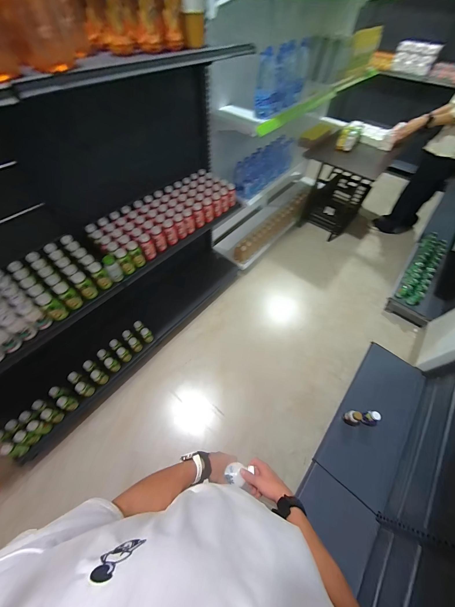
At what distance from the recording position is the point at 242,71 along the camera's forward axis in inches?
49.55

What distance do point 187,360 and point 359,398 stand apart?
1.133 metres

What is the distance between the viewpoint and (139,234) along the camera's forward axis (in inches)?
41.98

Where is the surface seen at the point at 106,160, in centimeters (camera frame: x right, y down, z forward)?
(-56.7, -66.9, 103.3)

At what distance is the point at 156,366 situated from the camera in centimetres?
152.5

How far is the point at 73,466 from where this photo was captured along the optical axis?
3.958 feet

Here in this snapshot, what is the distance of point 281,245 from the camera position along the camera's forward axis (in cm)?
213.5

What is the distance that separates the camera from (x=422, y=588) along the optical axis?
807mm

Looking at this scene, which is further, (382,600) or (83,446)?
(83,446)

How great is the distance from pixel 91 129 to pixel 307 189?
206.0 cm

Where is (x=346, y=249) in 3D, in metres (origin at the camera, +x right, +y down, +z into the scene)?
(1.112, -0.503, 2.061)

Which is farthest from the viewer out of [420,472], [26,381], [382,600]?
[26,381]

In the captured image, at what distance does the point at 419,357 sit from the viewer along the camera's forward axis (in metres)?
1.552

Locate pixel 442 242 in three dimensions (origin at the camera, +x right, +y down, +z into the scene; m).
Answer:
(2.031, -0.575, 2.078)

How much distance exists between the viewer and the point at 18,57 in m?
0.509

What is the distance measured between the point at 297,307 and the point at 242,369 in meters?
0.681

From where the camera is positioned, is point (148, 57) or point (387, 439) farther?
point (387, 439)

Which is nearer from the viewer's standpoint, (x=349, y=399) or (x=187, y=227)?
(x=187, y=227)

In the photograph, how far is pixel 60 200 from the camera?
3.059ft

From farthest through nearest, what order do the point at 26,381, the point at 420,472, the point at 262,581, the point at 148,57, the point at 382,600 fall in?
the point at 26,381 → the point at 420,472 → the point at 382,600 → the point at 148,57 → the point at 262,581

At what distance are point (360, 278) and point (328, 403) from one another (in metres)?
1.082

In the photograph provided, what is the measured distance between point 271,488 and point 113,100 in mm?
1518

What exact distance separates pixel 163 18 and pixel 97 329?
135.2 cm
